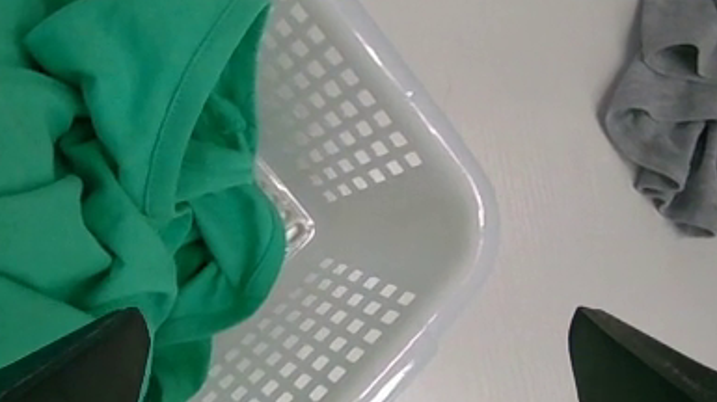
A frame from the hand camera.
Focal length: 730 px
**By how much should the gripper move forward to bring its tips level with the basket located at (397,151), in centimetres?**
Approximately 13.4 centimetres.

**Need the left-right offset of the basket located at (397,151) wrt the fingertips. Use centimetres.**
Right 1.5 centimetres.

